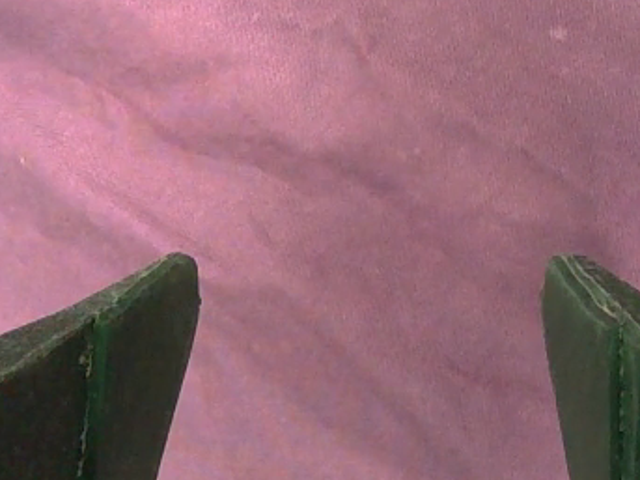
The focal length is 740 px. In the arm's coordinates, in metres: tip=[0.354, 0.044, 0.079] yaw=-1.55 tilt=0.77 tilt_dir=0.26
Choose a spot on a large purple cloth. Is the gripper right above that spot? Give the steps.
Large purple cloth: pixel (375, 23)
Going straight down, the gripper lands at: (422, 215)
Error right in the image ≈ -0.014 m
Error up in the image ≈ 0.053 m
Image right, in the arm's axes = (cos(yaw), sin(yaw)) = (cos(-1.55), sin(-1.55)) = (0.021, -1.000)
Image up, in the arm's axes = (-sin(yaw), cos(yaw)) = (1.000, 0.021)
Move = error right × image right + error up × image up = -0.014 × (0.021, -1.000) + 0.053 × (1.000, 0.021) = (0.053, 0.015) m
Target = tip + move = (0.354, 0.044) + (0.053, 0.015) = (0.407, 0.059) m
Distance to move = √(0.053² + 0.015²) = 0.055 m
Lined up (within 0.02 m)? 0.055 ≥ 0.02, so no
